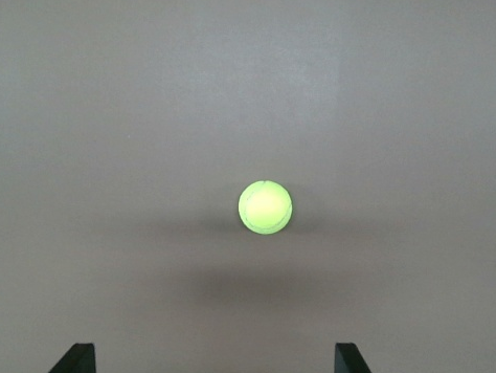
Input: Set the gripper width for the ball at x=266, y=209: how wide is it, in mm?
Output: That'd be about 66 mm.
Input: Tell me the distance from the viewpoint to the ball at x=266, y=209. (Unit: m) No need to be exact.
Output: Approximately 0.48 m.
